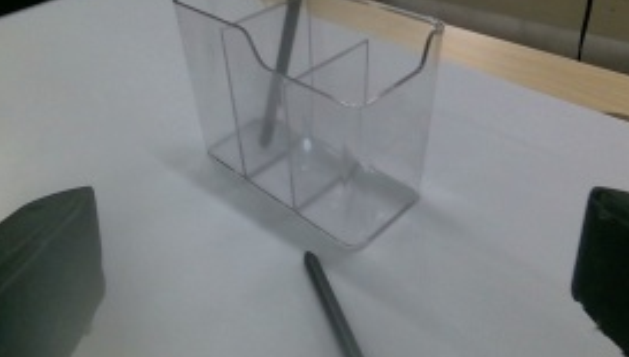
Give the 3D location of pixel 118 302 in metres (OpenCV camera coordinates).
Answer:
(-0.092, 0.058, 0.231)

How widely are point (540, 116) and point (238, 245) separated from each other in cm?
21.4

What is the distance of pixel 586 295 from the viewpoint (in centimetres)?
9.0

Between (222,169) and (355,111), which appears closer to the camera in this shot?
(355,111)

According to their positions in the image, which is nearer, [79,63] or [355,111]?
[355,111]

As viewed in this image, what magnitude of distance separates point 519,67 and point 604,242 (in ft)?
1.23

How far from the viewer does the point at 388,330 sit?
8.48 inches

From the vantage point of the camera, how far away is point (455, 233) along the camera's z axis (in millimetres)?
256

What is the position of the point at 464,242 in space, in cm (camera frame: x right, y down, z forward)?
(7.4, 3.2, 25.1)

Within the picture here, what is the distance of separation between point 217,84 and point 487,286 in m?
0.17

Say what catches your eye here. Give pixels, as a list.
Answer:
- clear plastic organizer (312, 114)

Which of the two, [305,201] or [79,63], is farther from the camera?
[79,63]

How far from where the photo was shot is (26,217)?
7.2 cm

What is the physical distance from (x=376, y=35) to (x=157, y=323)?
169 millimetres

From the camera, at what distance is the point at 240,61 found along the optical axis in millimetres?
234

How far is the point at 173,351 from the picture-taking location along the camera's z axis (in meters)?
0.21

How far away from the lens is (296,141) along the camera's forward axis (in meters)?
0.23

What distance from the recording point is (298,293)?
0.762ft
